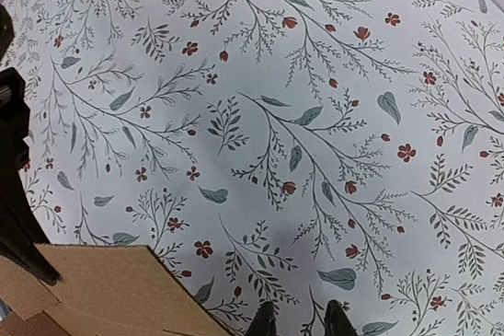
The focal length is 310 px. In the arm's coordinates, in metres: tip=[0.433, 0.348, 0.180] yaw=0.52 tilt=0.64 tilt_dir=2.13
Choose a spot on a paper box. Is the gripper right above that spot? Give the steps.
Paper box: pixel (117, 309)
Where the gripper would land: (303, 255)
Gap right in the picture ≈ -0.085 m
Gap up in the picture ≈ -0.014 m
Picture right, in the arm's axes = (cos(yaw), sin(yaw)) = (cos(0.52), sin(0.52)) = (0.868, 0.497)
Picture up, in the arm's axes = (-sin(yaw), cos(yaw)) = (-0.497, 0.868)
Move = gap right × picture right + gap up × picture up = -0.085 × (0.868, 0.497) + (-0.014) × (-0.497, 0.868) = (-0.067, -0.054) m
New position = tip + move = (0.433, 0.348) + (-0.067, -0.054) = (0.366, 0.294) m
Distance to move = √((-0.067)² + (-0.054)²) = 0.086 m
Lined up (within 0.02 m)? 0.086 ≥ 0.02, so no
